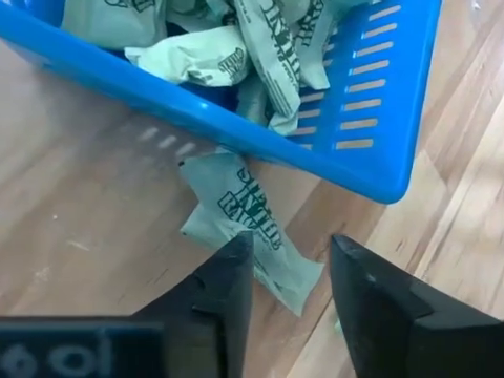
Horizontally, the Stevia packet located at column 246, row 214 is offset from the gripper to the left.
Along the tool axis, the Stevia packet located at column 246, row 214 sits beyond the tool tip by 0.021 m.
